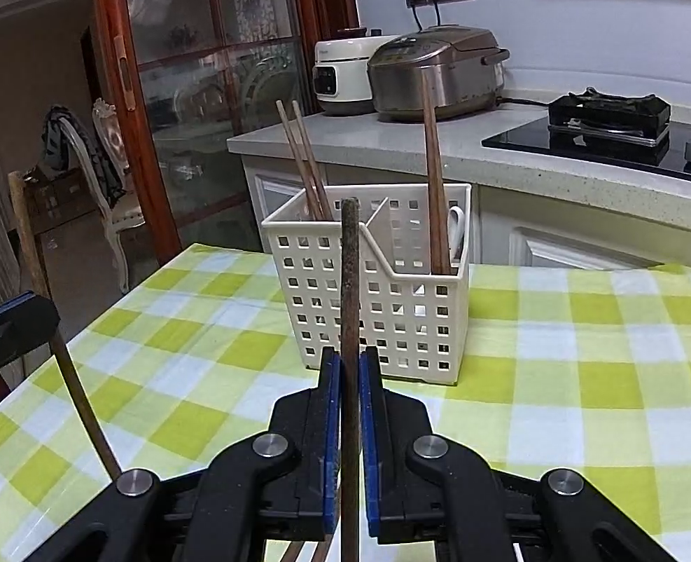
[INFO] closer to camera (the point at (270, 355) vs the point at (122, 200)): the point at (270, 355)
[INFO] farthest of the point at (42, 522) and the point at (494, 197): the point at (494, 197)
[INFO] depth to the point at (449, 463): 77mm
